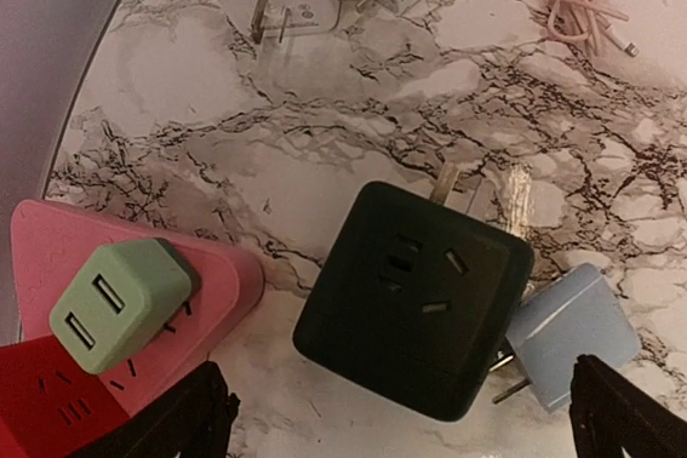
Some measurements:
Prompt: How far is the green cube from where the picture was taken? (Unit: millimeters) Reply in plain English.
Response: Looks like 97 mm.

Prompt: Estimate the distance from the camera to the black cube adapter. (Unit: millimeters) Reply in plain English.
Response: Somewhere near 109 mm.

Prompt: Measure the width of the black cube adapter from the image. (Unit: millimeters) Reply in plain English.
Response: I'd estimate 55 mm.

